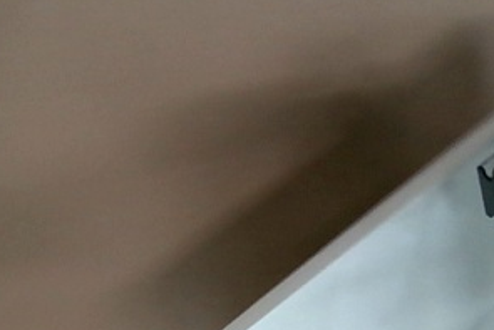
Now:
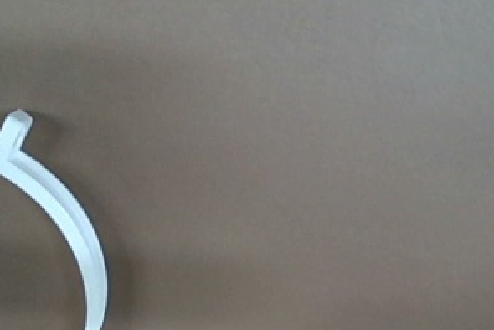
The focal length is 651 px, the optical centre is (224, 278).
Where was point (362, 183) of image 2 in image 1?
out of view
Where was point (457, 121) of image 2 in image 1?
out of view
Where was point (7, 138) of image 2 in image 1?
out of view
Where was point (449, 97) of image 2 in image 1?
out of view
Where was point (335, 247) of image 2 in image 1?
out of view
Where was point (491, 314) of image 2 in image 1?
out of view
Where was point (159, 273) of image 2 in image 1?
out of view
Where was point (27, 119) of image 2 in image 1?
out of view
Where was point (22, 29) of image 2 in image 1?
out of view
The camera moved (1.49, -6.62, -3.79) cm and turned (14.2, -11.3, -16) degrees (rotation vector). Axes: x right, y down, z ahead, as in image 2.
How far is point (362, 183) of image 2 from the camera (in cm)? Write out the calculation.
In image 1: out of view, so can't triangulate
Depth by eye ≈ 32.4 cm
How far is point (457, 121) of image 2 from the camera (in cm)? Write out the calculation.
In image 1: out of view, so can't triangulate
Depth by eye ≈ 31.4 cm
